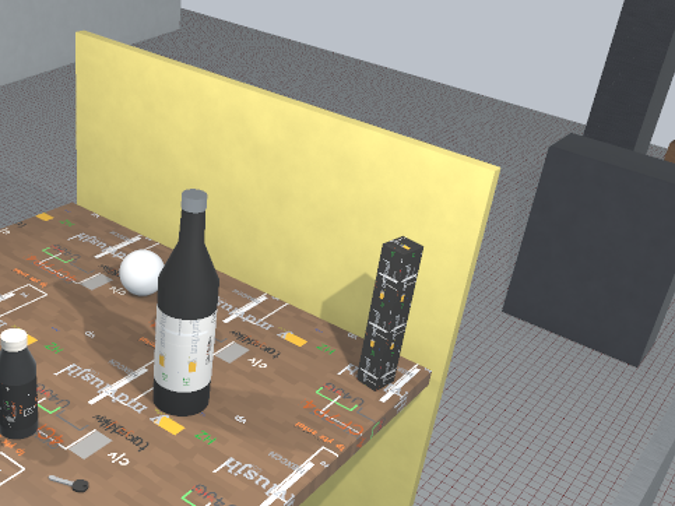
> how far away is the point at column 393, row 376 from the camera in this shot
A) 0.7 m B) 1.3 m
B
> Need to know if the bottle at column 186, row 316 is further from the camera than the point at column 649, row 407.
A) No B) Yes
A
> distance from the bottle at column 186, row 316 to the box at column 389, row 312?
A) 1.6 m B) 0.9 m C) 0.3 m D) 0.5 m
C
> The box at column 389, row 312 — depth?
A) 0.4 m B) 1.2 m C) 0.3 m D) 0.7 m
B
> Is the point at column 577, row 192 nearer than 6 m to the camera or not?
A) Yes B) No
A
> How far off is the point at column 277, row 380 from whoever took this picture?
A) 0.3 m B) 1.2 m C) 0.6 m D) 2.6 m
B
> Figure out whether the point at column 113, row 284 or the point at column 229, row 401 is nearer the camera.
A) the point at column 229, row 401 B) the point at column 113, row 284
A
